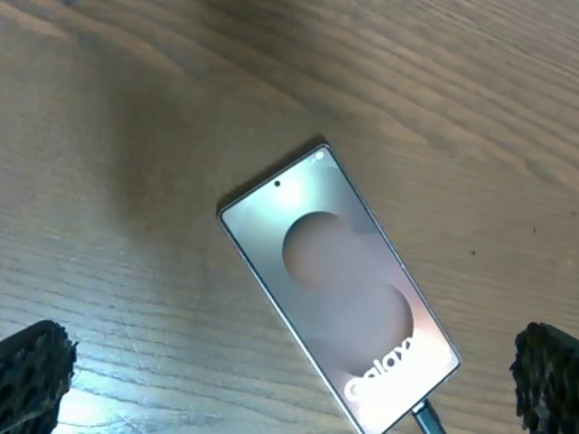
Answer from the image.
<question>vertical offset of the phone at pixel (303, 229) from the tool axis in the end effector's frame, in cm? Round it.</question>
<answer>It's 7 centimeters down in the gripper's frame.</answer>
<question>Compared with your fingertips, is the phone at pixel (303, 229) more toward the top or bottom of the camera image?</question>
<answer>The phone at pixel (303, 229) is nearer the top of the camera image than the fingertips.</answer>
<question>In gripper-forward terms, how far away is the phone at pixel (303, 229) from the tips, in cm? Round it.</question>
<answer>Around 16 centimeters forward.</answer>
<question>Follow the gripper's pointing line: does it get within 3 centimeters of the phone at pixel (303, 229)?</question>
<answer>No.</answer>
